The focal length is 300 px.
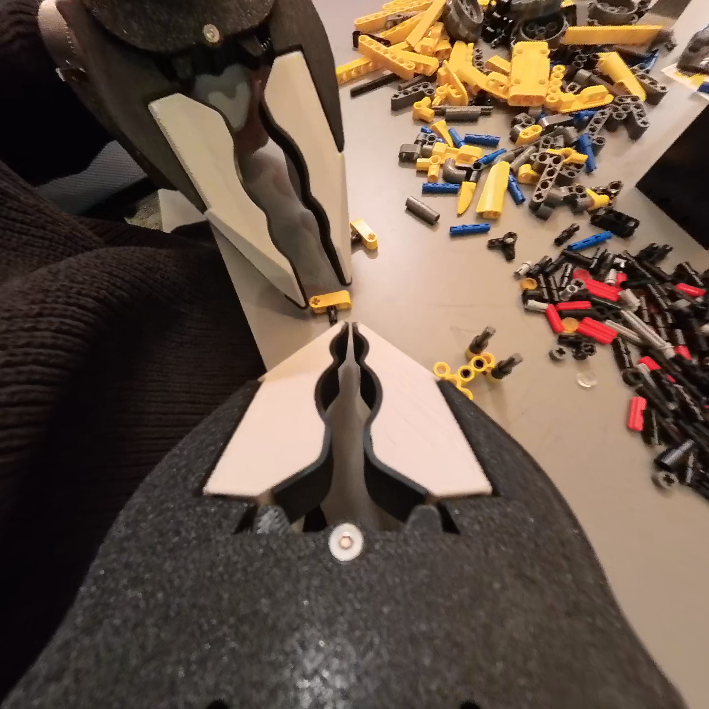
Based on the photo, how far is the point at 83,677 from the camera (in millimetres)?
39

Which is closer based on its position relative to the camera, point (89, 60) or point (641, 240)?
point (89, 60)

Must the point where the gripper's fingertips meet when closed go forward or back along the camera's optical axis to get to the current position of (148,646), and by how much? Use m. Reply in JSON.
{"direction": "back", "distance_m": 0.112}

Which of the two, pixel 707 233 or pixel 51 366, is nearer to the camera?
pixel 51 366

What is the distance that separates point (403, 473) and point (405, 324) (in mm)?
113

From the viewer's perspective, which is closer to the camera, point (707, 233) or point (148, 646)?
point (148, 646)

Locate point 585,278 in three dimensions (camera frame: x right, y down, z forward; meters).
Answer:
(0.128, -0.042, 0.166)

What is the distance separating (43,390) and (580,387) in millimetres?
227

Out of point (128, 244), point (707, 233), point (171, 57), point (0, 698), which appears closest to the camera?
point (0, 698)

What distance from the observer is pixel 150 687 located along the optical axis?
38 mm

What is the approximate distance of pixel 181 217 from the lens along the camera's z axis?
238mm

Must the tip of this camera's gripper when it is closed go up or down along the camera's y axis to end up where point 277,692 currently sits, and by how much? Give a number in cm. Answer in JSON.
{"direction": "down", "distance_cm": 5.7}

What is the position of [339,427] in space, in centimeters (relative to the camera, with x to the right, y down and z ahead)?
(-0.8, 3.8, 15.4)

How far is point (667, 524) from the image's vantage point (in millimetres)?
127

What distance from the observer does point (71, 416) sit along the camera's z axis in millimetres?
116

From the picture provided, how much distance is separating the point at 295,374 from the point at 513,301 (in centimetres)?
13.5

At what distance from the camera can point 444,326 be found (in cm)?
16.8

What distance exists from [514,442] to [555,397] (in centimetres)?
9.4

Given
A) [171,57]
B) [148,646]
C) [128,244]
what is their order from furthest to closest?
[128,244], [171,57], [148,646]

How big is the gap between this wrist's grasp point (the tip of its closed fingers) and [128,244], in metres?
0.18

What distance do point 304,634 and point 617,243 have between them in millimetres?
233

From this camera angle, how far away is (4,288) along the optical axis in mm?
115

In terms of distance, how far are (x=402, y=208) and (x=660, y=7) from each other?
25.0 centimetres

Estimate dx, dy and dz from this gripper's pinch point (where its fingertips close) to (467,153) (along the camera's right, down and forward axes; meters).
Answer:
(0.076, -0.120, 0.047)

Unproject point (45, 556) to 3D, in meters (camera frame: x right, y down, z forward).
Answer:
(-0.107, 0.070, 0.103)

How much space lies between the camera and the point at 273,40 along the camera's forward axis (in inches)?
4.92

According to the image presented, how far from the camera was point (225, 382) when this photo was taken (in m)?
0.17
